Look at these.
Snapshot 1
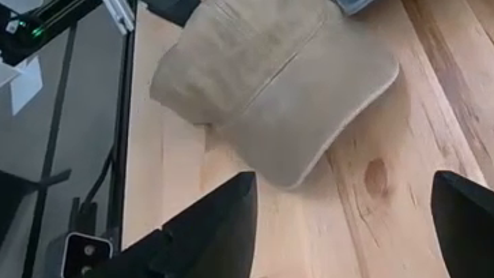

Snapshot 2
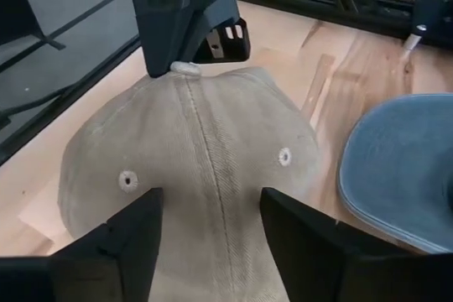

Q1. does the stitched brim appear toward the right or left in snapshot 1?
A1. right

